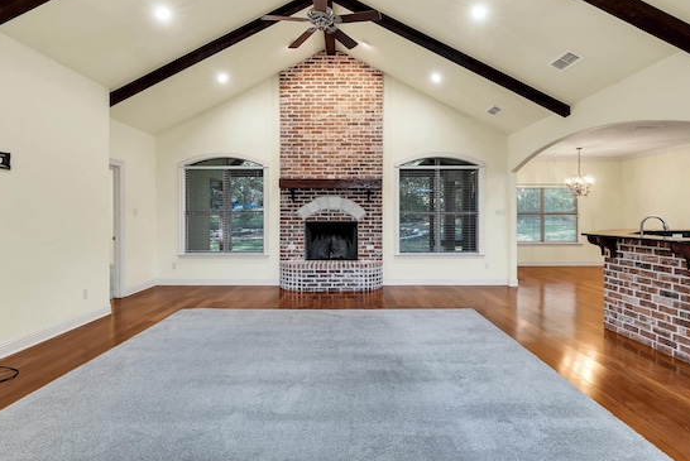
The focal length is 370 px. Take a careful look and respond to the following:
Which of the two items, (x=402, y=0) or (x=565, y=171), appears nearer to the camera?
(x=402, y=0)

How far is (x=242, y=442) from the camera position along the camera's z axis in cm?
210

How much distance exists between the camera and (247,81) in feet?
20.4

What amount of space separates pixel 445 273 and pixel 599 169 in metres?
5.47

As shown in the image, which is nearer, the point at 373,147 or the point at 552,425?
the point at 552,425

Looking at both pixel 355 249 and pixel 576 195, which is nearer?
pixel 355 249

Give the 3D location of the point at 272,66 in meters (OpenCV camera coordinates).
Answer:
(-1.21, -2.79, 6.14)

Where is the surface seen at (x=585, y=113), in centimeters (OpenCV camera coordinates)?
(291, -142, 419)

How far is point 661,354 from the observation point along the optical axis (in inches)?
128

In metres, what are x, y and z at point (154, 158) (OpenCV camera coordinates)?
(-3.36, -1.30, 6.64)

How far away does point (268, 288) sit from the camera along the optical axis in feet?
21.0

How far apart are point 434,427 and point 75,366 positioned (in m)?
2.97

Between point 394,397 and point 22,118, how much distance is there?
4157mm

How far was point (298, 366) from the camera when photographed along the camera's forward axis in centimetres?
309

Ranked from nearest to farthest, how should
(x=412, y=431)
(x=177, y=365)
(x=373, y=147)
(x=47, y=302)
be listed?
(x=412, y=431) < (x=177, y=365) < (x=47, y=302) < (x=373, y=147)

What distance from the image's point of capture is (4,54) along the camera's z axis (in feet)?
11.1

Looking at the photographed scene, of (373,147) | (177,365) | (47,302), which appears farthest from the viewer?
(373,147)

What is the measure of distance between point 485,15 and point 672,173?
6.79 meters

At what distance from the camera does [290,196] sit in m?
6.51

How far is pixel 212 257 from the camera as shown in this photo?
668cm

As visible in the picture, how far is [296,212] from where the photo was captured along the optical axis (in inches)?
256

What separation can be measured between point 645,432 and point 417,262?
4490 mm

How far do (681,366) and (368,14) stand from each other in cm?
424
